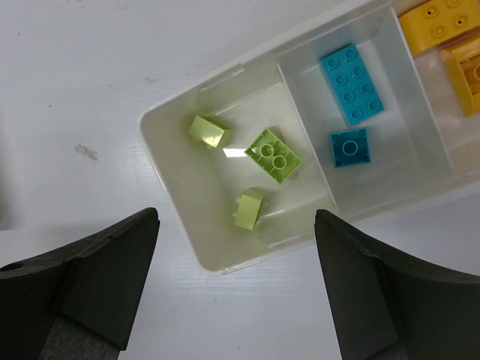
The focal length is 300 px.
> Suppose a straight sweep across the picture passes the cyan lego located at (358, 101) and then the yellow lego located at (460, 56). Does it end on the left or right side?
Right
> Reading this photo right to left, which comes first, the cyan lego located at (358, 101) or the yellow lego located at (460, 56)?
The yellow lego
